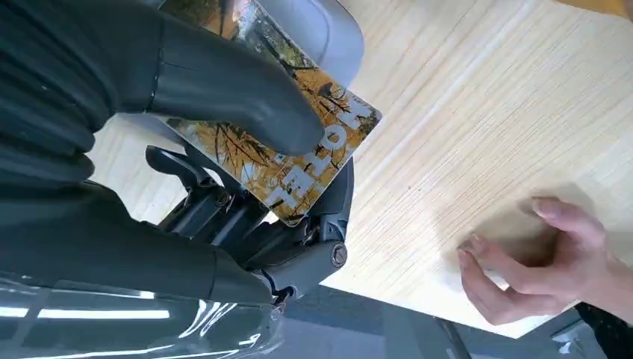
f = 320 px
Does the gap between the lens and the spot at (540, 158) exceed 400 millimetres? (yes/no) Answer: no
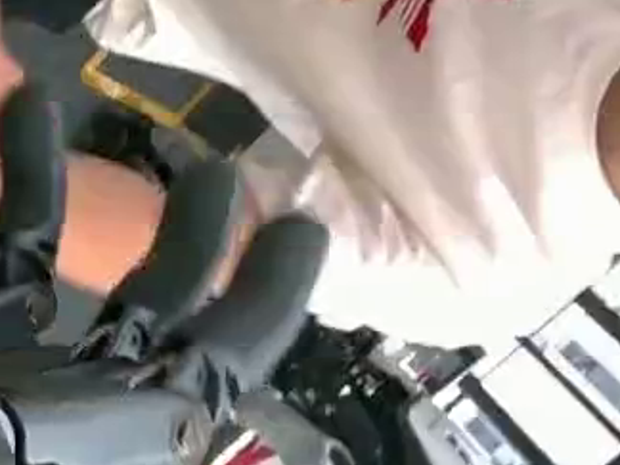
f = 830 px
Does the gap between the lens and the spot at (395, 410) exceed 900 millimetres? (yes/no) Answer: yes
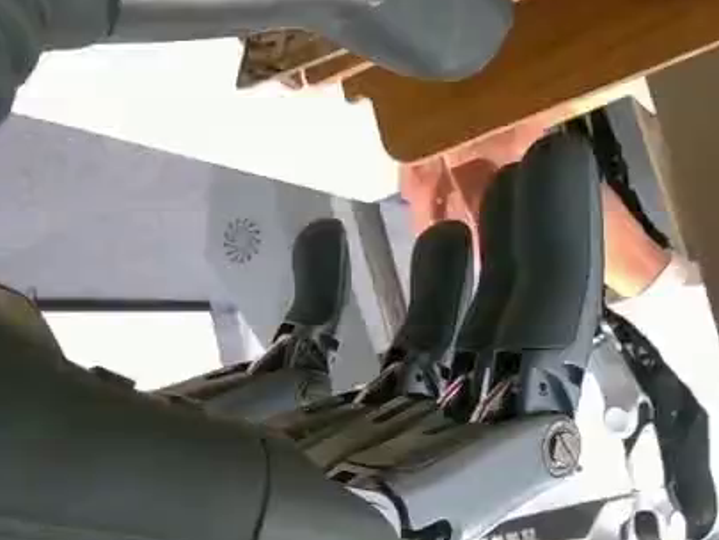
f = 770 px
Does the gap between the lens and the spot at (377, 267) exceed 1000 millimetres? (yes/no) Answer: yes
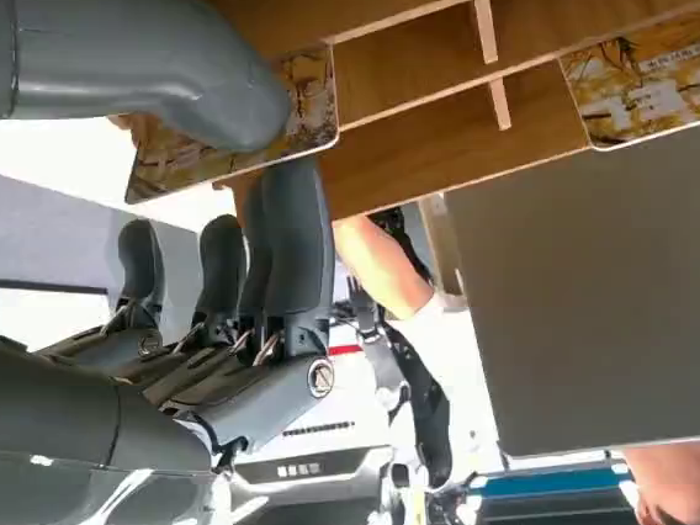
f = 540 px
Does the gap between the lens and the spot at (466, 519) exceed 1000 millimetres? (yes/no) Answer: yes
